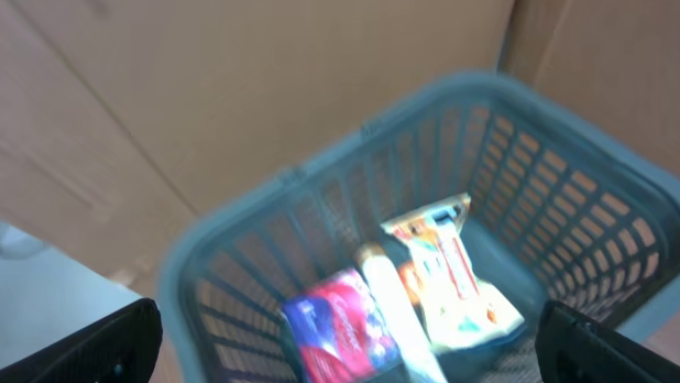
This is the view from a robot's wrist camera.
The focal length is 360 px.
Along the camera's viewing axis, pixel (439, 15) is 20.1 inches out.
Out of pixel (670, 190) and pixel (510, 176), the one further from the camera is pixel (510, 176).
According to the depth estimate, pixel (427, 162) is 18.9 inches from the camera.
